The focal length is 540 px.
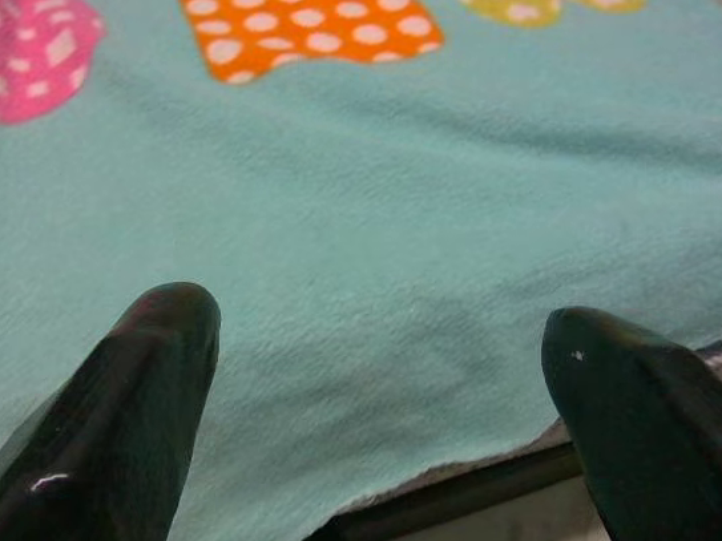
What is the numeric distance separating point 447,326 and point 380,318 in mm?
26

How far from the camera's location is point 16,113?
0.845 feet

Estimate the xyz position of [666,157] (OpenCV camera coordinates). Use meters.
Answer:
(0.143, -0.053, 0.255)

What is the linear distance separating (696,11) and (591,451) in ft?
1.247

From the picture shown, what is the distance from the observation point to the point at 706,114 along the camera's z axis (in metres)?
0.280

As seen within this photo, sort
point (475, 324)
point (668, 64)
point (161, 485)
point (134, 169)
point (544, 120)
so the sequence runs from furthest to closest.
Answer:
point (668, 64), point (544, 120), point (134, 169), point (475, 324), point (161, 485)

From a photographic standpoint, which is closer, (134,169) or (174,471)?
(174,471)

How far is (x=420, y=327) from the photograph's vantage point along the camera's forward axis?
20.8 centimetres

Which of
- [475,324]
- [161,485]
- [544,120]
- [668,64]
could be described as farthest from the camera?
[668,64]

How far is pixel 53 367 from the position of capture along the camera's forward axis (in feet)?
0.605

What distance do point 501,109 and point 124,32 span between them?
0.215 m

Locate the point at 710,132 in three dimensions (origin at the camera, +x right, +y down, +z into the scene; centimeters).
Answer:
(17.0, -6.7, 26.7)

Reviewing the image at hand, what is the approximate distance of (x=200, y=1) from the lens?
1.085 ft

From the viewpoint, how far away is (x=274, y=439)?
8.12 inches

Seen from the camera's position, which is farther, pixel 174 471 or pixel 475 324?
pixel 475 324

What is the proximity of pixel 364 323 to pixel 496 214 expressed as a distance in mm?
79

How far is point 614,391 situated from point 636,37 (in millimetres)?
324

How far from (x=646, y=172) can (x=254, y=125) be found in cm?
18.5

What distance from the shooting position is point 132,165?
24.4cm

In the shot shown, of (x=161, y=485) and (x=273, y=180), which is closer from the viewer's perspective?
(x=161, y=485)

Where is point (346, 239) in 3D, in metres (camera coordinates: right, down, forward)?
(-0.006, -0.013, 0.225)

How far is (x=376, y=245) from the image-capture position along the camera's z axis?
22.4cm

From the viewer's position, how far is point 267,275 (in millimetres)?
213
